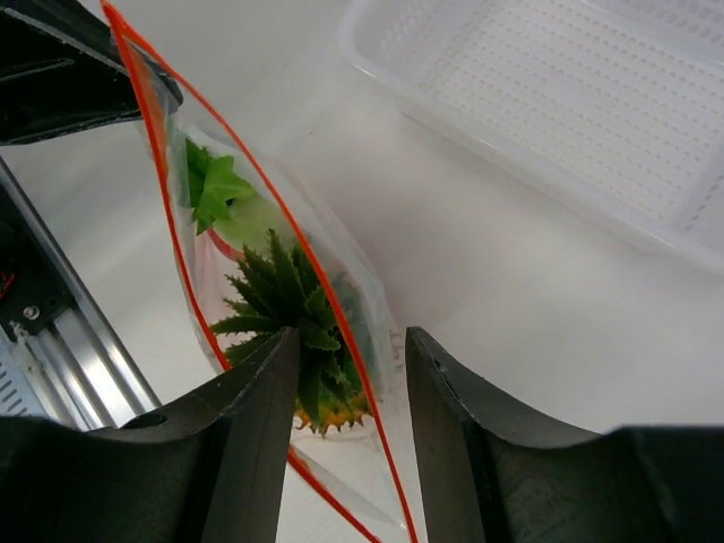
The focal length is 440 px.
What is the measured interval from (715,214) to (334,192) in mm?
334

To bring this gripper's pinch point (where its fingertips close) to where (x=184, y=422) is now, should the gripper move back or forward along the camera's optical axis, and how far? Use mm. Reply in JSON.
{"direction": "back", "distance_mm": 78}

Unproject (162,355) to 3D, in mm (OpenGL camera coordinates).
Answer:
(-188, -76, -416)

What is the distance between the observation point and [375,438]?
14.77 inches

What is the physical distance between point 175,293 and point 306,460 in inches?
7.84

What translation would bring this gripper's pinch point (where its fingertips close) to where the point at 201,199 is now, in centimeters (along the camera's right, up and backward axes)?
(-6.5, 5.2, -4.0)

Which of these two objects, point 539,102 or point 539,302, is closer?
point 539,302

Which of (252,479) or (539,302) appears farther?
(539,302)

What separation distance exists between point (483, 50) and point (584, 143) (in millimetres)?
135

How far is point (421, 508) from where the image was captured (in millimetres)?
359

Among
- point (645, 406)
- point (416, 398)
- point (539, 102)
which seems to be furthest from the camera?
point (539, 102)

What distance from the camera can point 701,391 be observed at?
350 mm

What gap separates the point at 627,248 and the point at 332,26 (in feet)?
1.200

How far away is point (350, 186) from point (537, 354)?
0.227 meters

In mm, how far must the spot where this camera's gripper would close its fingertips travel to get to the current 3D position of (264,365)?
49

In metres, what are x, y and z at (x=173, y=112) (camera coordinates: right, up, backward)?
(-0.073, 0.063, -0.170)

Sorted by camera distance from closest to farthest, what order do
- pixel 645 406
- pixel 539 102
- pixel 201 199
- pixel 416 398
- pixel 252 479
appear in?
1. pixel 252 479
2. pixel 416 398
3. pixel 201 199
4. pixel 645 406
5. pixel 539 102

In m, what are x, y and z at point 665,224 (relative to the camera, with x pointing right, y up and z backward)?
(0.262, 0.044, -0.378)

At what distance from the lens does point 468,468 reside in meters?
0.067

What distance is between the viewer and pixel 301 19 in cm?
47.4

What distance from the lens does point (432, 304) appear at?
392 millimetres

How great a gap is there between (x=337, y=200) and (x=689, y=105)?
33.1 cm

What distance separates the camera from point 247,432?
79 mm

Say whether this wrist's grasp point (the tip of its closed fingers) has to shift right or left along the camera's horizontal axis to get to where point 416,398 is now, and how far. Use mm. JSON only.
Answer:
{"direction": "right", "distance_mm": 19}

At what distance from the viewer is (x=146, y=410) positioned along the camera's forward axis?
16.00 inches

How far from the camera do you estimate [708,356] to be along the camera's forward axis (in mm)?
354

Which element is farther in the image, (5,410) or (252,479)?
(5,410)
